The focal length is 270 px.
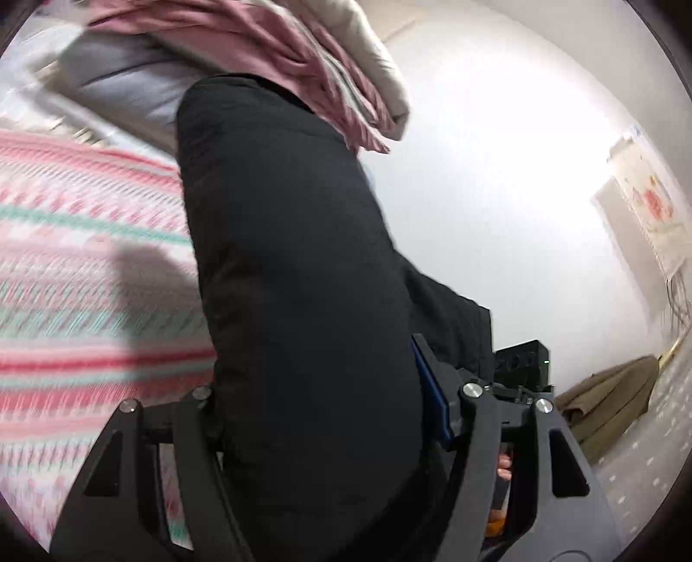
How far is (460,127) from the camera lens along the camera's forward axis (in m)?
1.15

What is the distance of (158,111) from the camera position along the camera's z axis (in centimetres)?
27.4

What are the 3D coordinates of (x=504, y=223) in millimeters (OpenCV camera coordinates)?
(799, -273, 1067)

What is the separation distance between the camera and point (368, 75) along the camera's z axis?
43.4 centimetres

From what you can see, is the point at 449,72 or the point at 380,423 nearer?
the point at 380,423

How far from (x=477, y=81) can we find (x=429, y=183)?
0.80 metres

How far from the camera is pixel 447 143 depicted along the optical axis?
1.19m

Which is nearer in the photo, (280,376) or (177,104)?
(280,376)

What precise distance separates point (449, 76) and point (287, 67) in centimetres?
144.9

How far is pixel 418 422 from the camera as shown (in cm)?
7.6

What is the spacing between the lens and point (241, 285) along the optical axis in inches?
3.02

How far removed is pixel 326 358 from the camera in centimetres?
7.1

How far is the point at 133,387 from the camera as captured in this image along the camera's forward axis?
0.15 meters

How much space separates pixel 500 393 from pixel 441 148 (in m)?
1.32

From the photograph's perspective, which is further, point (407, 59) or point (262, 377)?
point (407, 59)

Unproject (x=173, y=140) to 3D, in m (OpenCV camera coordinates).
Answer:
(-0.261, -0.224, 0.322)

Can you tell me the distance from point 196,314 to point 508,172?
140.6 centimetres
